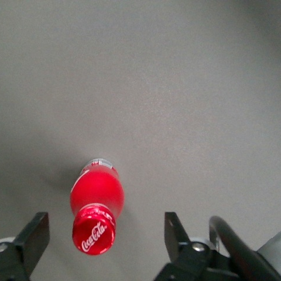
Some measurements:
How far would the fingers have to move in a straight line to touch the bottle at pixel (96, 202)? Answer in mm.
12mm.
